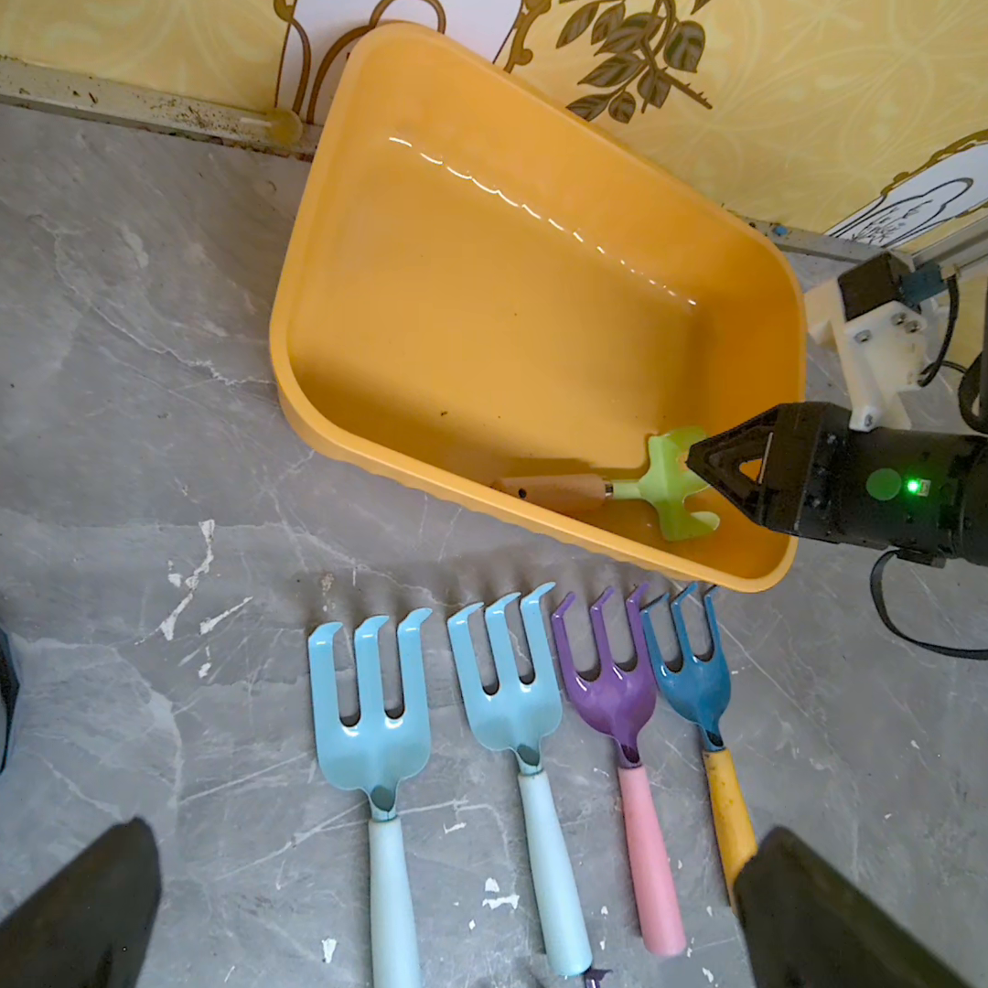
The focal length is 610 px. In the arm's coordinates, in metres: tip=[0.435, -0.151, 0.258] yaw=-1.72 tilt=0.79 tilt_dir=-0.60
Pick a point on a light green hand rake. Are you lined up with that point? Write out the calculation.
Light green hand rake: at (666, 485)
Where the gripper would land if lowered straight down: (243, 724)
Gap right in the image ≈ 0.261 m
Gap up in the image ≈ 0.138 m
Image right, in the arm's axes = (cos(yaw), sin(yaw)) = (cos(-1.72), sin(-1.72)) = (-0.149, -0.989)
Image up, in the arm's axes = (-sin(yaw), cos(yaw)) = (0.989, -0.149)
Move = gap right × image right + gap up × image up = 0.261 × (-0.149, -0.989) + 0.138 × (0.989, -0.149) = (0.098, -0.279) m
Target = tip + move = (0.435, -0.151) + (0.098, -0.279) = (0.533, -0.430) m
Distance to move = √(0.098² + (-0.279)²) = 0.296 m
Lined up (within 0.02 m)? 0.296 ≥ 0.02, so no
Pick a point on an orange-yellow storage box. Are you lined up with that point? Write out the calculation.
Orange-yellow storage box: at (506, 295)
Where the gripper would land if lowered straight down: (243, 724)
Gap right in the image ≈ 0.156 m
Gap up in the image ≈ 0.260 m
Image right, in the arm's axes = (cos(yaw), sin(yaw)) = (cos(-1.72), sin(-1.72)) = (-0.149, -0.989)
Image up, in the arm's axes = (-sin(yaw), cos(yaw)) = (0.989, -0.149)
Move = gap right × image right + gap up × image up = 0.156 × (-0.149, -0.989) + 0.260 × (0.989, -0.149) = (0.234, -0.193) m
Target = tip + move = (0.435, -0.151) + (0.234, -0.193) = (0.669, -0.344) m
Distance to move = √(0.234² + (-0.193)²) = 0.303 m
Lined up (within 0.02 m)? 0.303 ≥ 0.02, so no
